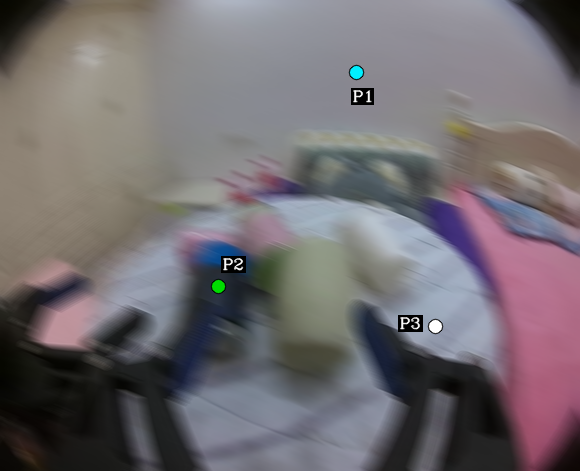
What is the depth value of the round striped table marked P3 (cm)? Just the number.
18.6
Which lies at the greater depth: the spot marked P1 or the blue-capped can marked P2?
spot marked P1
